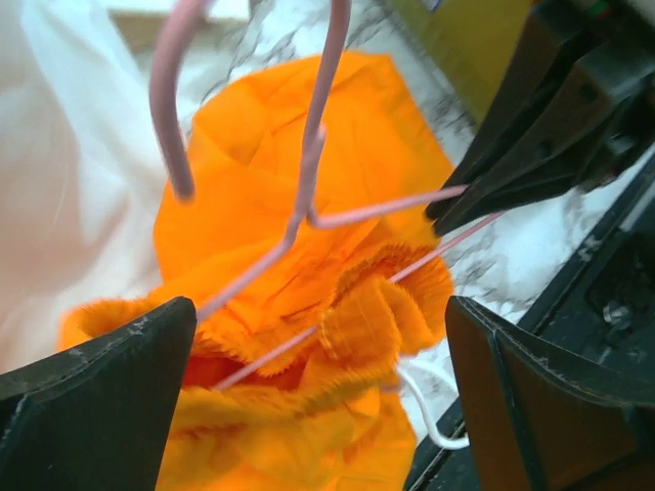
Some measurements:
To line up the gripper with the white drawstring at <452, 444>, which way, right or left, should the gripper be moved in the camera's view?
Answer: Right
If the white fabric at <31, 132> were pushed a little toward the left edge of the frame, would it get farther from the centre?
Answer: Yes
